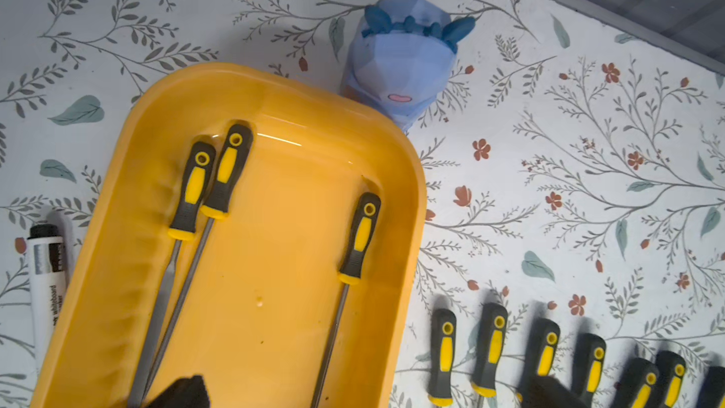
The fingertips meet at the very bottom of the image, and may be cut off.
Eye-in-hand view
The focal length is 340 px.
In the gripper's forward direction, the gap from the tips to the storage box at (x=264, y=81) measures 0.13 meters.
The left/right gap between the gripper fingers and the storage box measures 0.05 meters to the left.
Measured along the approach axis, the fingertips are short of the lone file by 0.14 meters.
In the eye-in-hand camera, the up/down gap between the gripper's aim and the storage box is 0.06 meters up.
